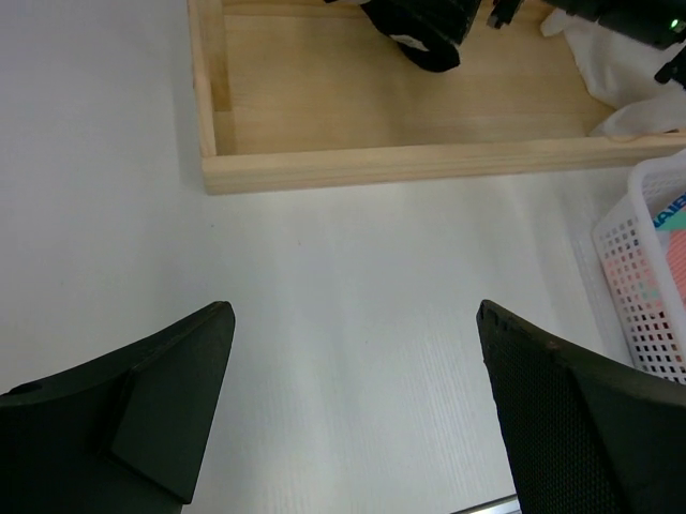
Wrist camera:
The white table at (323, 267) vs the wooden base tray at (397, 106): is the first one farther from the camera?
No.
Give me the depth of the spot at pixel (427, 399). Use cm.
40.1 centimetres.
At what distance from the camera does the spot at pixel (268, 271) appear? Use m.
0.406 metres.
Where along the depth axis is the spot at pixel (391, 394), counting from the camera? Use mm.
396 millimetres.
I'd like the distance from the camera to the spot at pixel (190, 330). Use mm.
114 millimetres.
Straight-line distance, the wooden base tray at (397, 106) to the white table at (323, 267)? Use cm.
21.3 centimetres.
